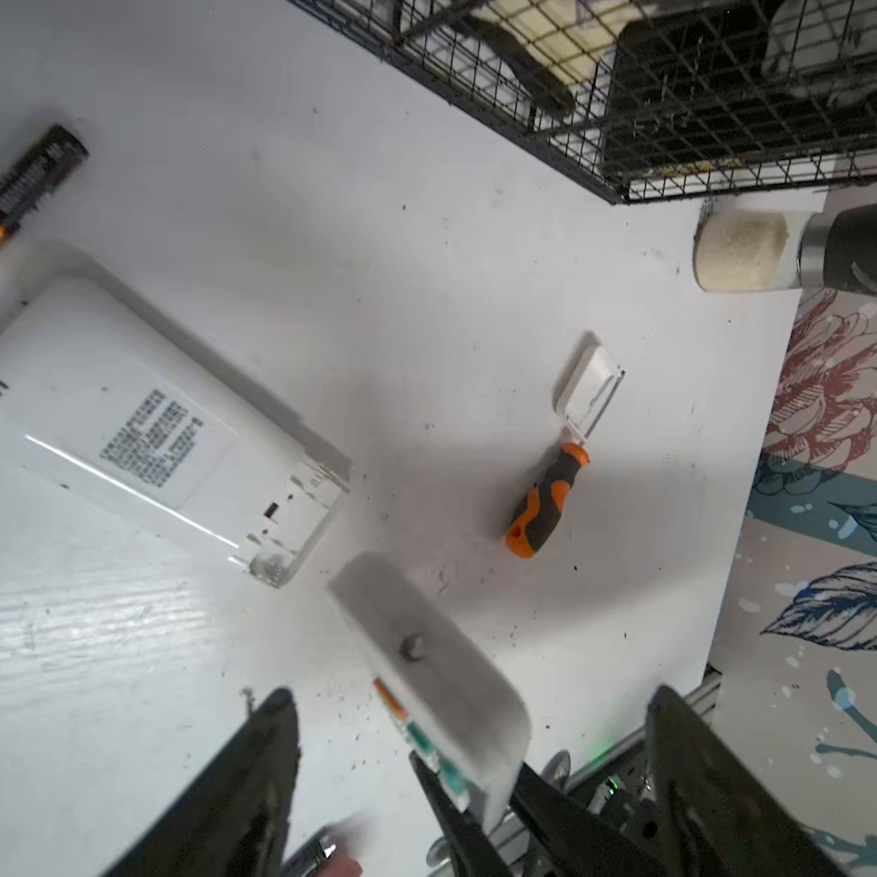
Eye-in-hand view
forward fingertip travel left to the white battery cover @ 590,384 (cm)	26.2
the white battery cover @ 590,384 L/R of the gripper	right
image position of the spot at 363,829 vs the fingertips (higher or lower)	lower
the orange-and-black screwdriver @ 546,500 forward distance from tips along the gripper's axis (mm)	198
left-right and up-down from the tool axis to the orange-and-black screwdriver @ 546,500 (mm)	right 52; down 91
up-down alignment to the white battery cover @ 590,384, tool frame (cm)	down 4.3
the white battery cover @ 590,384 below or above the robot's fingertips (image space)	above
